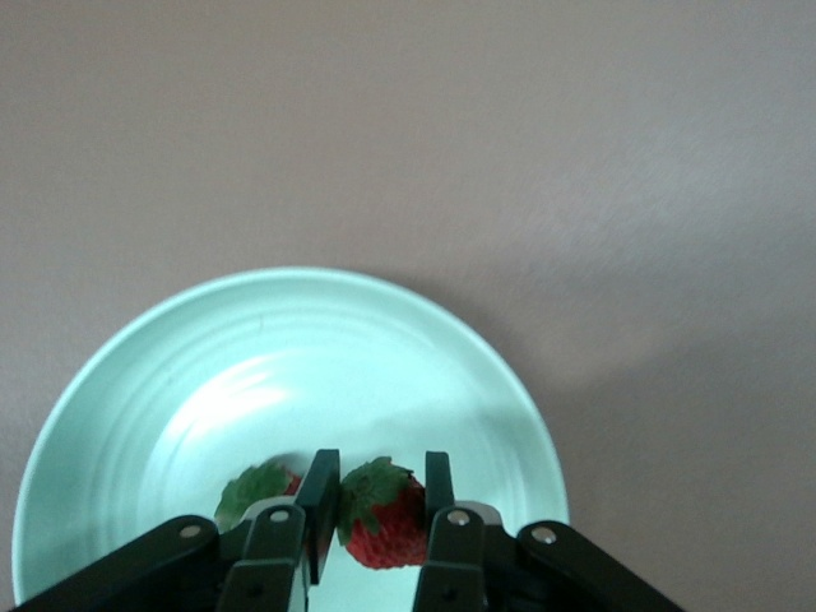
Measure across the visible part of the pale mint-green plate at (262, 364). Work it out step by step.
Real size ≈ 17.5 cm
Edges: (34, 450), (520, 383)
Apparent size = sqrt((520 - 34)^2 + (450 - 383)^2) = 491 px
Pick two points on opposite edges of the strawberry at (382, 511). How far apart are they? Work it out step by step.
Real size ≈ 3.2 cm
Edges: (382, 457), (382, 568)
Apparent size = 568 - 457 = 111 px
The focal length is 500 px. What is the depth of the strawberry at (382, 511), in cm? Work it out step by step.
Depth = focal length * real size / apparent size = 500 * 3.2 / 111 = 14.4 cm
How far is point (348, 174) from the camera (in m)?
0.21
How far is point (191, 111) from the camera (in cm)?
20.7
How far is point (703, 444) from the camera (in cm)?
21.0
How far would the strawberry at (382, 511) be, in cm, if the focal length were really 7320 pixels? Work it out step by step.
Depth = focal length * real size / apparent size = 7320 * 3.2 / 111 = 211.0 cm
